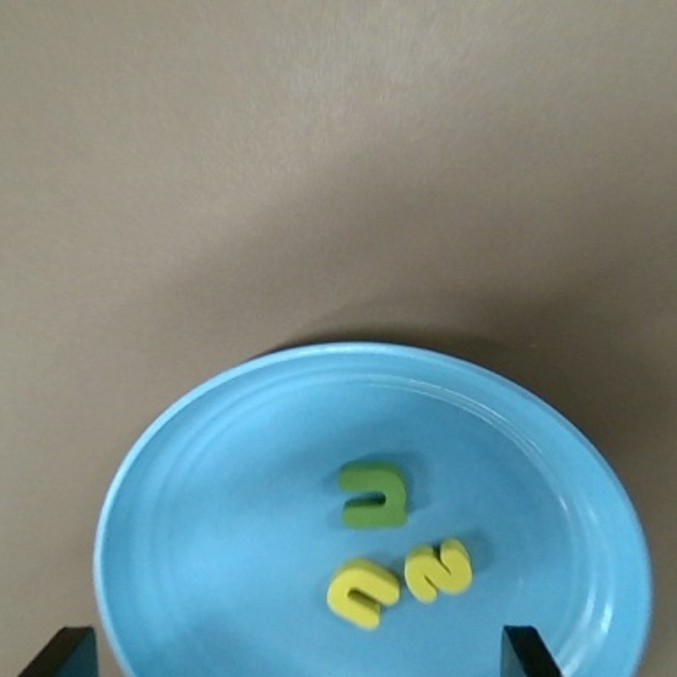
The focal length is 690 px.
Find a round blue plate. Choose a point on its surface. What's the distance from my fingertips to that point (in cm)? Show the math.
Where the fingertips would meet: pixel (301, 641), depth ≈ 16.4 cm
Round blue plate: pixel (197, 534), depth ≈ 26.4 cm
Ahead = object depth - fingertip depth = 26.4 - 16.4 = 10.0 cm
Right of the fingertips ≈ -4.7 cm
Down from the fingertips ≈ -0.4 cm
Total distance = √(ahead² + right² + down²) = √(10.0² + (-4.7)² + (-0.4)²) = 11.1 cm
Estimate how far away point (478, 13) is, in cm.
20.1
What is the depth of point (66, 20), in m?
0.212
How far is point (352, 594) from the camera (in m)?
0.260
